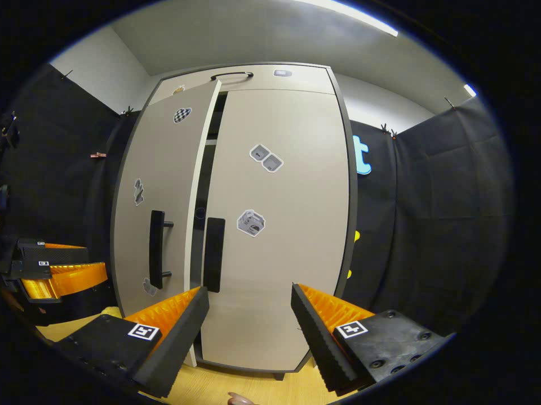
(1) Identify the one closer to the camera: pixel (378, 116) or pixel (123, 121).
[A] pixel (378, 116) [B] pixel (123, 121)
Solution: [B] pixel (123, 121)
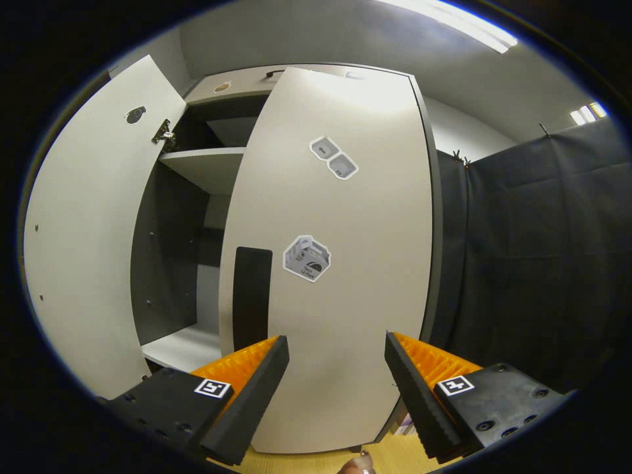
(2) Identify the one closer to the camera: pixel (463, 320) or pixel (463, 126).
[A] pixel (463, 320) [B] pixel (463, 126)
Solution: [A] pixel (463, 320)
